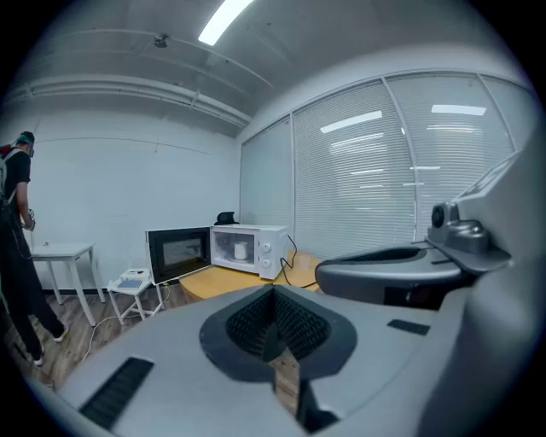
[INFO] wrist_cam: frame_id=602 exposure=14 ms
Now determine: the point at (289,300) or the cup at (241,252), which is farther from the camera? The cup at (241,252).
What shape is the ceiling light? The ceiling light is a long, narrow rectangle.
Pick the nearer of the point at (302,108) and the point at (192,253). The point at (192,253).
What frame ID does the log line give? The frame ID is 602.
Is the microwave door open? Yes, it is open.
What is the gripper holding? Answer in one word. Nothing
